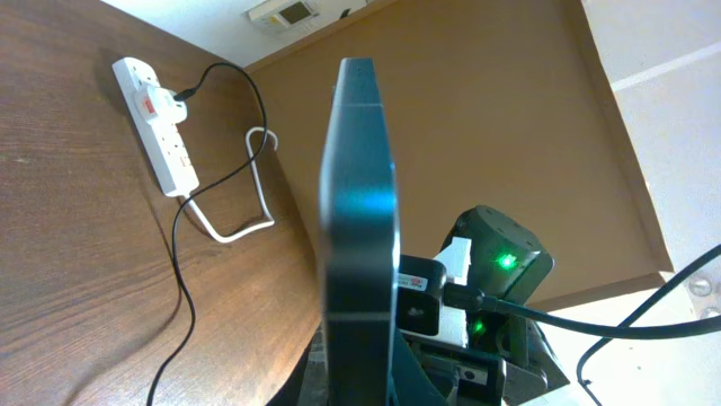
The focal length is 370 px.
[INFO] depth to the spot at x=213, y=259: 58 cm
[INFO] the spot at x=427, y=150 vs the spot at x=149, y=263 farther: The spot at x=427, y=150
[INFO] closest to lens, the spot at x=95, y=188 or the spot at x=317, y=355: The spot at x=317, y=355
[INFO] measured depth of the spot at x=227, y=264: 61 cm
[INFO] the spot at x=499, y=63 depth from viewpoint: 82 cm
